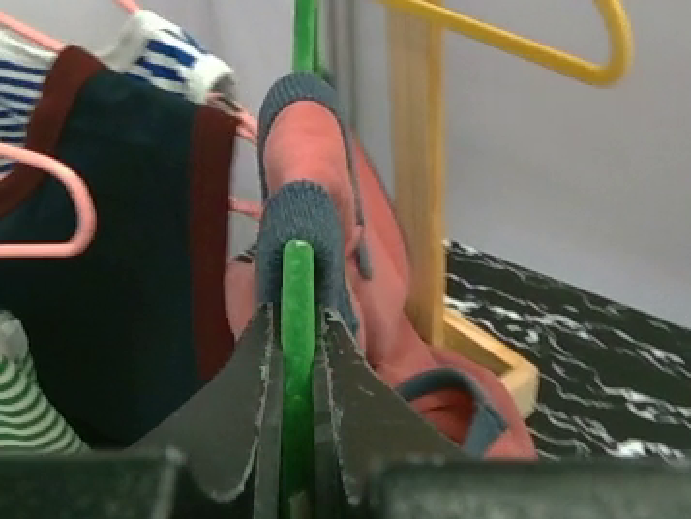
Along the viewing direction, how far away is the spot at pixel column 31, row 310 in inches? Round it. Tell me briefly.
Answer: Depth: 15 inches.
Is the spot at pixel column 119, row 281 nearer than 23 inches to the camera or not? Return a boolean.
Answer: true
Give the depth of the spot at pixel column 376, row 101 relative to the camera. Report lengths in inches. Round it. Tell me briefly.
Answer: The camera is 36 inches from the spot at pixel column 376, row 101.
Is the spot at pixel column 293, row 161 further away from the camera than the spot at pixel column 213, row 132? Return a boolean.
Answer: false
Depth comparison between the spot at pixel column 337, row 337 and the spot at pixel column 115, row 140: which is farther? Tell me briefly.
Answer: It would be the spot at pixel column 115, row 140.
